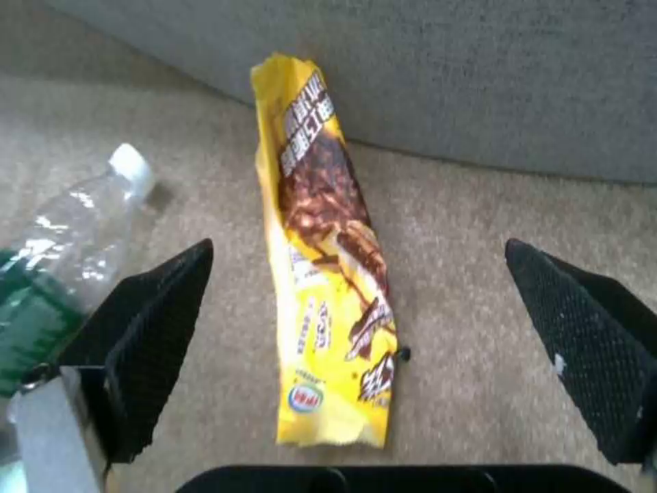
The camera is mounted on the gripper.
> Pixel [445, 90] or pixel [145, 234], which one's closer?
pixel [445, 90]
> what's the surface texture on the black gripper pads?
They have a fine, bumpy, grid-like texture.
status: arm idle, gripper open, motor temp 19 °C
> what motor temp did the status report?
19 °C
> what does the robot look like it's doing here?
It seems to be positioning its open gripper to pick litter up off the floor.
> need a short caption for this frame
An open gripper over a crumpled yellow wrapper on a beige floor, with a clear plastic bottle at the left.
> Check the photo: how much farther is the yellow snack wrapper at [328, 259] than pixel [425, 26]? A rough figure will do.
around 0.04 m
